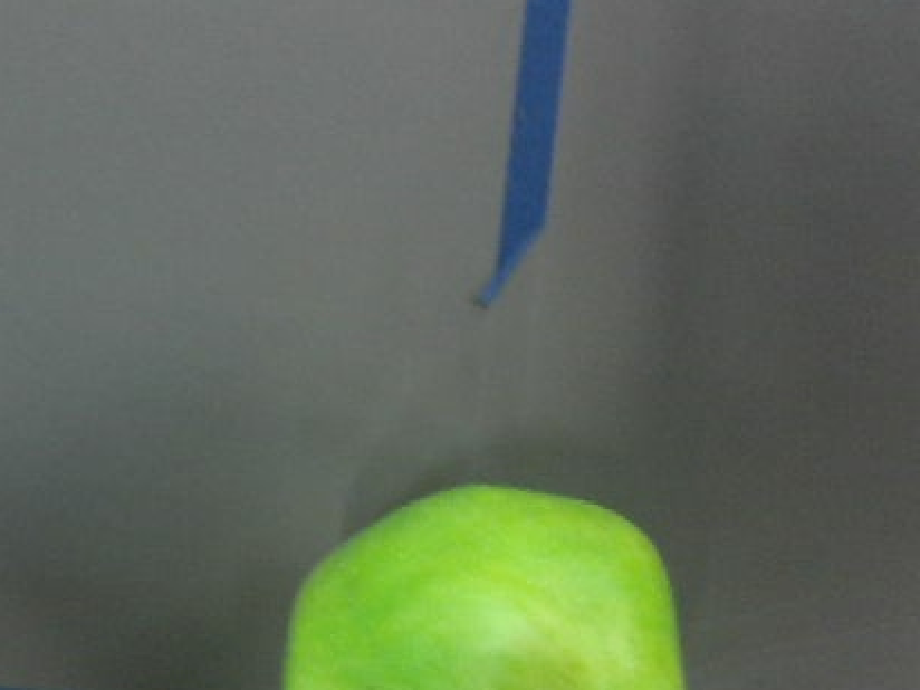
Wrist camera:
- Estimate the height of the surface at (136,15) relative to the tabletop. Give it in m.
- ~0.00 m.
